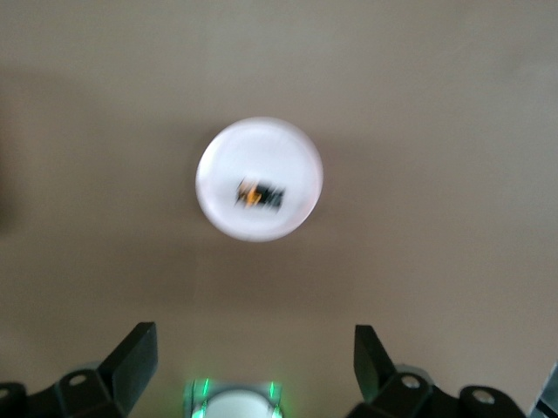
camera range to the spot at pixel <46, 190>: 51.5cm
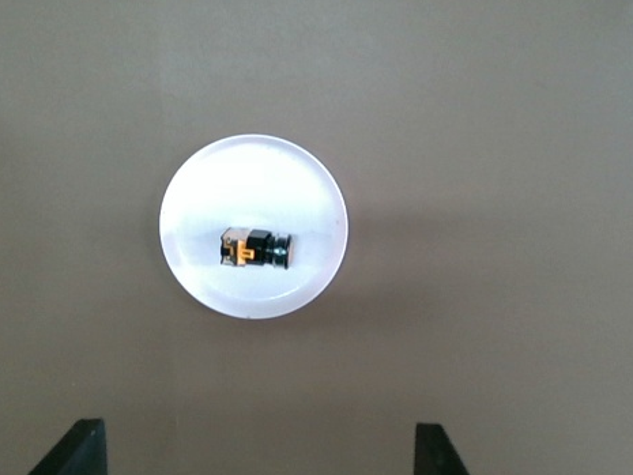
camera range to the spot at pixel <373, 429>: 59.0cm
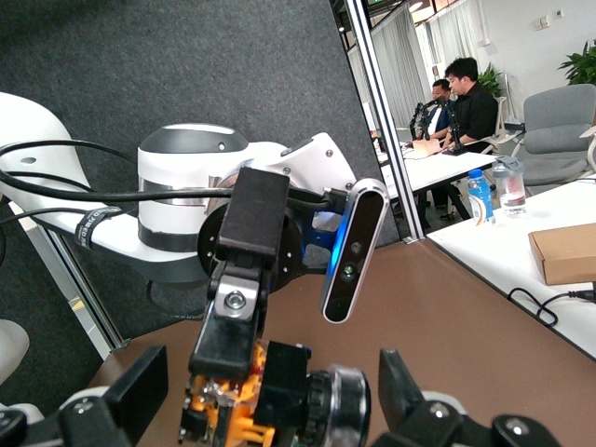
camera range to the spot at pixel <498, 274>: 95.3cm
